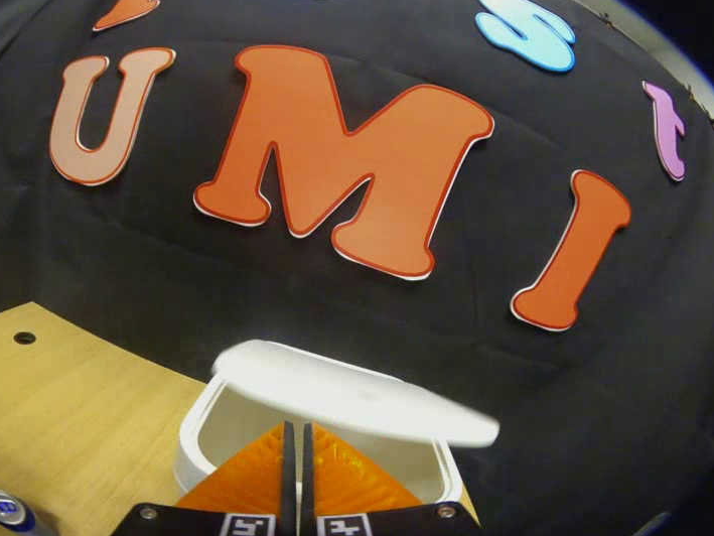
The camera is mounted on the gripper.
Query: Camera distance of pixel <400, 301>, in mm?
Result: 483
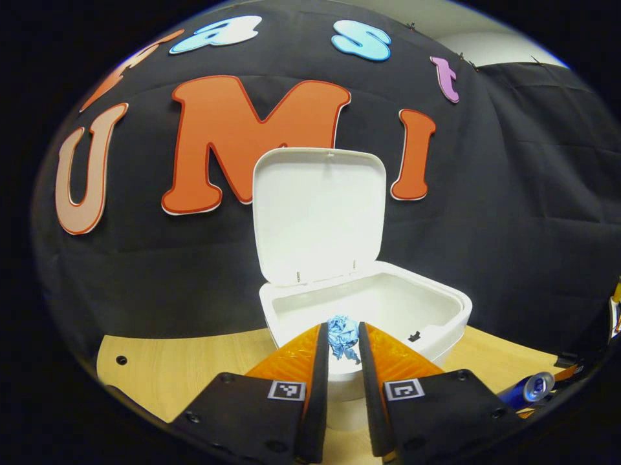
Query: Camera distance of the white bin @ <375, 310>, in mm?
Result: 332
